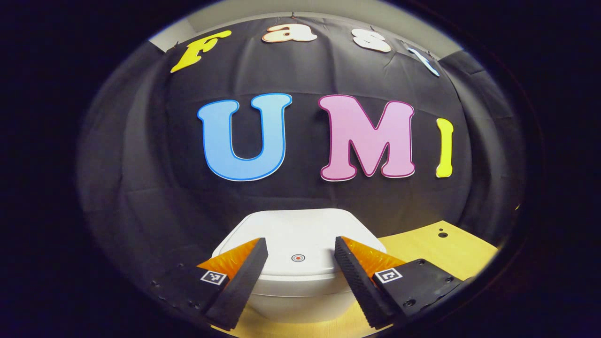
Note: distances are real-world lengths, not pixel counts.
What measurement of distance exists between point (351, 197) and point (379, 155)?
0.191m

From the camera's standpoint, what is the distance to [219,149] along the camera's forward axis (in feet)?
1.433

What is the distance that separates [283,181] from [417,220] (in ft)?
2.074

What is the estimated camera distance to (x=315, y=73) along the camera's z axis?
1.327 ft

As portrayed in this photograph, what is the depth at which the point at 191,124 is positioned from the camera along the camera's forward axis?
1.374 ft

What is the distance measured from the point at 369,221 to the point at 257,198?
43.7 cm

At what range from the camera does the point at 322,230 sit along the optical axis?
8.30 inches

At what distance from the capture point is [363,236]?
18.1cm

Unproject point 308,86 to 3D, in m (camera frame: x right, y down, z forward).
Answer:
(0.025, -0.326, 0.414)

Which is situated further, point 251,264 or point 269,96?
point 269,96

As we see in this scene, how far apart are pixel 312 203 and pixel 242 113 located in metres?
0.411

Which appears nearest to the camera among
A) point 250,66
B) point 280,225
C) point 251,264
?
point 251,264

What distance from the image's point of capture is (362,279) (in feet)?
0.216

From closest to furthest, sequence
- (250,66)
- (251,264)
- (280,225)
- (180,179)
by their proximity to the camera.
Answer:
(251,264) → (280,225) → (250,66) → (180,179)

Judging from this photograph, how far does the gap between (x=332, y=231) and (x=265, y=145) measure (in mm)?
343

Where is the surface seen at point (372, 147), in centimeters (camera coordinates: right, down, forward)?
(23.6, -9.9, 44.6)

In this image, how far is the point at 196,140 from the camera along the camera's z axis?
1.422 feet

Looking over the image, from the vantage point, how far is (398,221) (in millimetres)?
511

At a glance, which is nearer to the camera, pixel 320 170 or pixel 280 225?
pixel 280 225

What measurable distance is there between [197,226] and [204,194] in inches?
8.12

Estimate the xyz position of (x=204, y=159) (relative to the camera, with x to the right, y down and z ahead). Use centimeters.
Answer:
(-33.6, -5.6, 45.0)

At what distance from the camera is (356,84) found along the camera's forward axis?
1.338 feet

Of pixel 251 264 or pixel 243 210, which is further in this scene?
pixel 243 210
